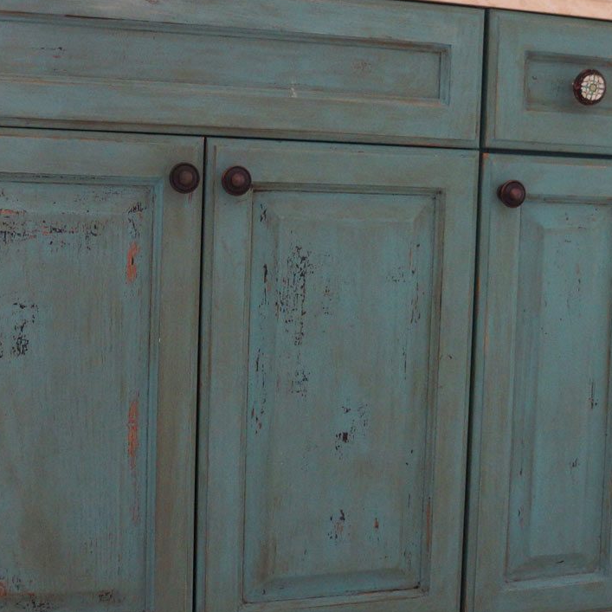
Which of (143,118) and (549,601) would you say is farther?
(549,601)

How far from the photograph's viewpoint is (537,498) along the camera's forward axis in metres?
1.19

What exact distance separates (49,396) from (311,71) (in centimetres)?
43

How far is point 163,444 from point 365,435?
0.22 meters

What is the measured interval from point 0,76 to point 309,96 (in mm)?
313

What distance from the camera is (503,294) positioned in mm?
1138

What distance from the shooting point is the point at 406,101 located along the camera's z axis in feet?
3.53

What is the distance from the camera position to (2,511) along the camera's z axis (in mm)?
991

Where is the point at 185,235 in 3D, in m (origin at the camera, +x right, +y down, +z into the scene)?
(-0.12, -0.07, 1.00)

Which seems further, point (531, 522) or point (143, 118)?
point (531, 522)

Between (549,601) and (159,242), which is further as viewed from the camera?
(549,601)

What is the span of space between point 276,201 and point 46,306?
0.84ft

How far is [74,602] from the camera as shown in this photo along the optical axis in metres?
1.03

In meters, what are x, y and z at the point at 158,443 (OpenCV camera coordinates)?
(-0.15, 0.14, 1.03)

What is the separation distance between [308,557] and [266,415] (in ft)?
0.54

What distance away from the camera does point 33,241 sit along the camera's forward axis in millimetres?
962

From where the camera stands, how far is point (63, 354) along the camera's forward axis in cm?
99

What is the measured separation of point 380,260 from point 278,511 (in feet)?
0.95

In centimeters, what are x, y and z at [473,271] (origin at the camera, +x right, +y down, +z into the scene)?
(18, -4, 112)

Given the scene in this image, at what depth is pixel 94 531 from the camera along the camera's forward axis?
1.02m

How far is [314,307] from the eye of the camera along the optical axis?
1.06 m
